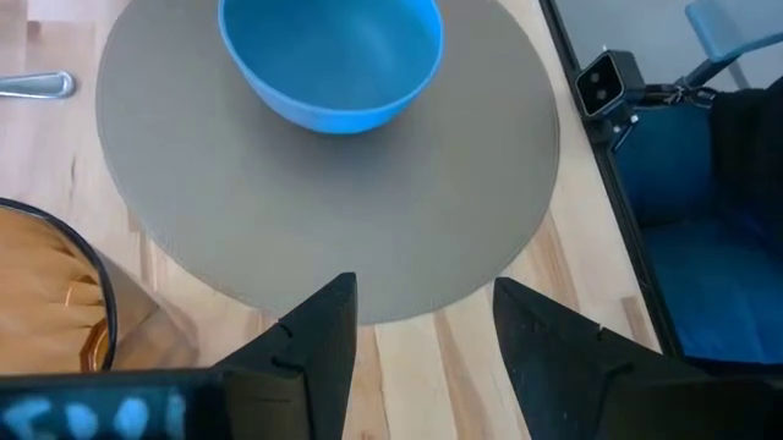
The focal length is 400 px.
From the camera's view, to which side is the thin silver utensil at x=42, y=86 displaced from the gripper, right or left? left
Suppose the thin silver utensil at x=42, y=86 gets flicked horizontally so it leaves the picture as soon as possible. Does it go left or right? left
